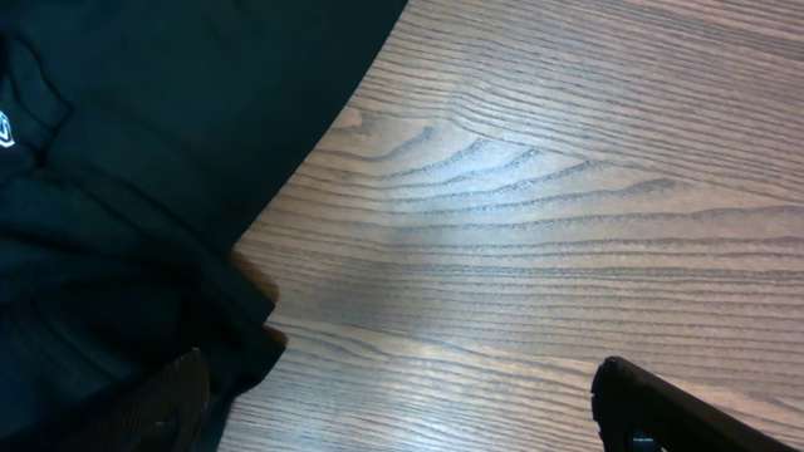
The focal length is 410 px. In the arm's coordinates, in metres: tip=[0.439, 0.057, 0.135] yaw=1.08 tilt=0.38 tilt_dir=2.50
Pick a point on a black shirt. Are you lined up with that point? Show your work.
Black shirt: pixel (126, 188)
Spot straight below the gripper: (386, 265)
Offset right in the image ≈ -0.133 m
Offset up in the image ≈ 0.043 m
Image right, in the arm's axes = (cos(yaw), sin(yaw)) = (cos(1.08), sin(1.08)) = (0.471, 0.882)
Image up, in the arm's axes = (-sin(yaw), cos(yaw)) = (-0.882, 0.471)
Move = offset right × image right + offset up × image up = -0.133 × (0.471, 0.882) + 0.043 × (-0.882, 0.471) = (-0.101, -0.097) m
New position = tip + move = (0.439, 0.057) + (-0.101, -0.097) = (0.338, -0.040) m
Distance to move = √((-0.101)² + (-0.097)²) = 0.140 m
Lined up (within 0.02 m)? 0.140 ≥ 0.02, so no
